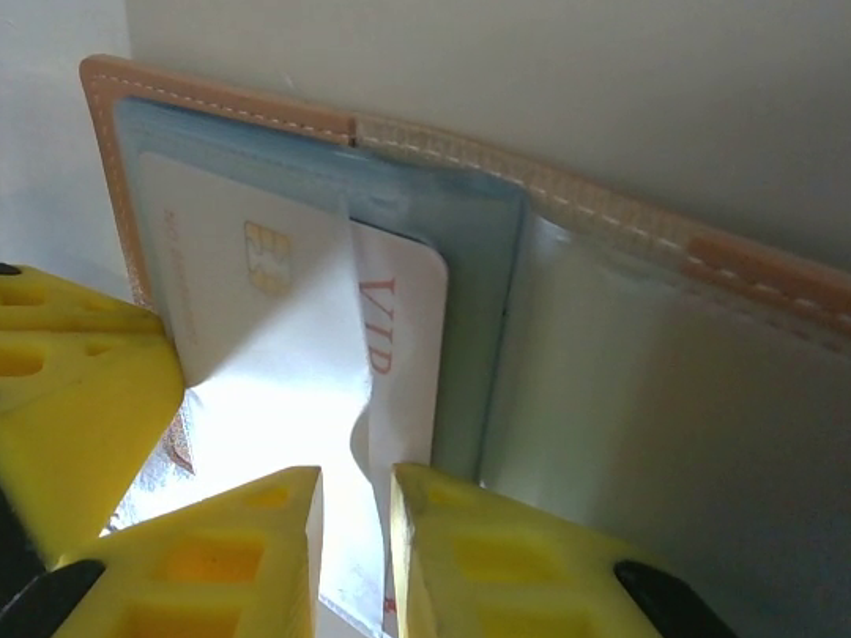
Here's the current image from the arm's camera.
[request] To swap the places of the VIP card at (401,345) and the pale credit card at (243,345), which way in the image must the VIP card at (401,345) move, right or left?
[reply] left
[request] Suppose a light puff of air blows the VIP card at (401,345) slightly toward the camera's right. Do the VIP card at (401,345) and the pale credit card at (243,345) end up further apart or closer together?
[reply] further apart
